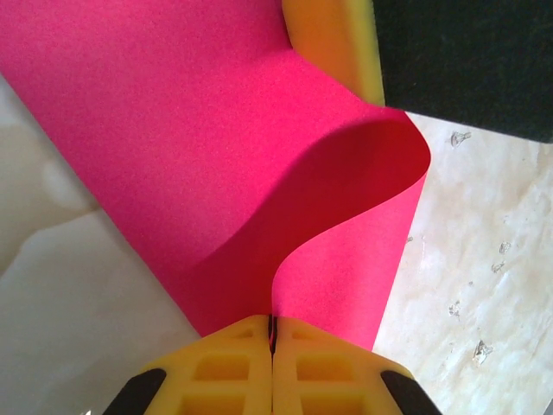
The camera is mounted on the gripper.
Estimate the distance between the camera and the spot at pixel (133, 53).
~7.7cm.

depth from camera for the spot at pixel (135, 325)
~8.7cm.

Work out how far the spot at pixel (164, 207) is from the camera's viewpoint.
~8.5cm.

What's the distance to the spot at pixel (324, 121) from the camera position?
~10.5cm.

The spot at pixel (135, 325) to the spot at pixel (209, 121), how far?
~5.6cm.

Need depth of the spot at pixel (224, 200) from the camera.
~9.3cm.

Report the depth value at the spot at pixel (209, 121).
~8.8cm.

What is the depth value of the spot at pixel (246, 24)?
~8.8cm.

